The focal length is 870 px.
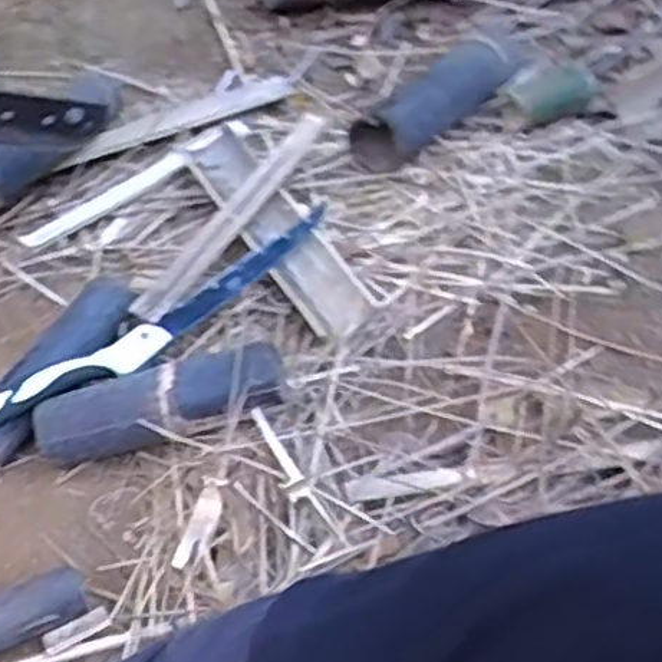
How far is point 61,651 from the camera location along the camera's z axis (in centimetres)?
80.2

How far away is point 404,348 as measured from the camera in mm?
1099

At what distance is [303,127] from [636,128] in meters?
0.514

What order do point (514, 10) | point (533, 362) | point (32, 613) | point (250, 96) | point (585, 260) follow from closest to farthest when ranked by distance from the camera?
point (32, 613) → point (533, 362) → point (585, 260) → point (250, 96) → point (514, 10)

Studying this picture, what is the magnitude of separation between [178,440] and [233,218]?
337 millimetres

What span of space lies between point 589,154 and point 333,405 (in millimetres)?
591

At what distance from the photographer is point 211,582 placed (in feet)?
2.723

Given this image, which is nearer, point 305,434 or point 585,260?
point 305,434

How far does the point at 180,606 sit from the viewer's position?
83.1cm

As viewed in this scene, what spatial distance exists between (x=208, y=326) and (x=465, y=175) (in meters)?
0.430

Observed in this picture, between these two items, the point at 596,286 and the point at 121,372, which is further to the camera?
the point at 596,286

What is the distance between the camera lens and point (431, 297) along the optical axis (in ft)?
3.740

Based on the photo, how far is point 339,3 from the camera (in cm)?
153.6

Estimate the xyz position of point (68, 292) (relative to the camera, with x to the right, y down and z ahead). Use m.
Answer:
(-0.342, -0.050, 1.116)

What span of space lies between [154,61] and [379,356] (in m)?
0.709

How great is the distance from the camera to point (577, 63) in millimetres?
1487

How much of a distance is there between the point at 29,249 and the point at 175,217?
204 millimetres

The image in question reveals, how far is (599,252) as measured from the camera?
1195 millimetres

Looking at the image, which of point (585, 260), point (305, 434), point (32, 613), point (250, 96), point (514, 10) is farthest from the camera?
point (514, 10)

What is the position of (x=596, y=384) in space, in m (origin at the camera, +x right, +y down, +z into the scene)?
(0.305, 0.065, 1.056)

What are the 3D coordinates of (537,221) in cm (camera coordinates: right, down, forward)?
(27.1, -14.2, 122.8)

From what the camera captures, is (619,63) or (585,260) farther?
(619,63)

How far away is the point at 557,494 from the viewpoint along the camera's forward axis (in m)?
0.923
